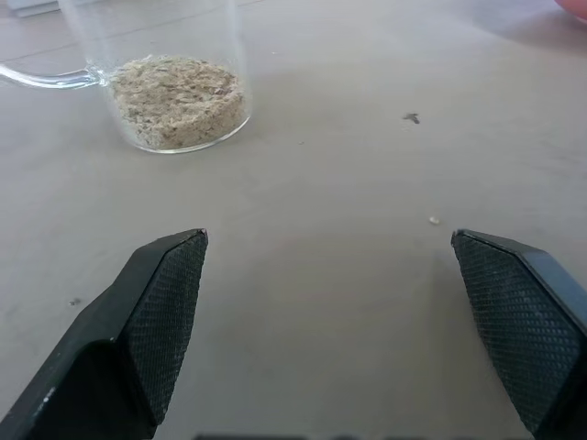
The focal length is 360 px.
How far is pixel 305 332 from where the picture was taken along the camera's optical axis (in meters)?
0.097

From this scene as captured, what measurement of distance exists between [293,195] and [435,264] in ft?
0.182

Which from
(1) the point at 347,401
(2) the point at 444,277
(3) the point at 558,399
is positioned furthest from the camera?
(2) the point at 444,277

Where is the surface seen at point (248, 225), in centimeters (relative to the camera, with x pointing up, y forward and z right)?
(-0.2, 12.6, -1.6)

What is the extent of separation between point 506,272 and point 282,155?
10.1cm

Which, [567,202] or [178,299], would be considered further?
[567,202]

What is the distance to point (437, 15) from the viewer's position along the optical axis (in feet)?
0.832

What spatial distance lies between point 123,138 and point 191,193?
62mm

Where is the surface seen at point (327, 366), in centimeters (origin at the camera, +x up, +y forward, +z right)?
(-3.7, 9.1, 0.9)

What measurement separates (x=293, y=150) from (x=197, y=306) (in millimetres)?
82

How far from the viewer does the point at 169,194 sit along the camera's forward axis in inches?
5.65

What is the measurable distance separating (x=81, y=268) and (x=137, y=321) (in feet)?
0.239

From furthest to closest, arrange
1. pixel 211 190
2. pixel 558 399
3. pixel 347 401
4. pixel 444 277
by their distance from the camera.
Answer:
pixel 211 190 → pixel 444 277 → pixel 347 401 → pixel 558 399

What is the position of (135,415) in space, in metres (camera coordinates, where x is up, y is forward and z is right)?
(-0.035, 0.064, -0.028)

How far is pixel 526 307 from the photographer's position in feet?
0.228

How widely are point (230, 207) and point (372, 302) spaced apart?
0.062 metres

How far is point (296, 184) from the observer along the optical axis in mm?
140

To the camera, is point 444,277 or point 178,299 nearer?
point 178,299

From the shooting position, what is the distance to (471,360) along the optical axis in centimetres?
8.8

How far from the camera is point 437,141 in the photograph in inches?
6.05

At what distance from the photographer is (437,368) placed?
8.7 cm

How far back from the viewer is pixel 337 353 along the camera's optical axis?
93 millimetres

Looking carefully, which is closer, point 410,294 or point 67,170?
point 410,294
